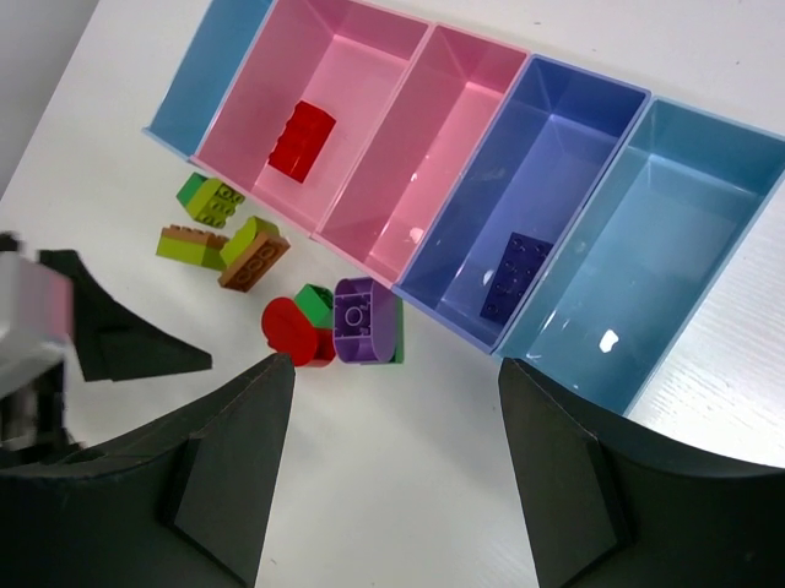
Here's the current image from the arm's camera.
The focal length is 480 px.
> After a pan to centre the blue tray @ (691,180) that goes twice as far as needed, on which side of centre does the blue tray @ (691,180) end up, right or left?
Left.
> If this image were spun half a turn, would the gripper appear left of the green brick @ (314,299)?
Yes.
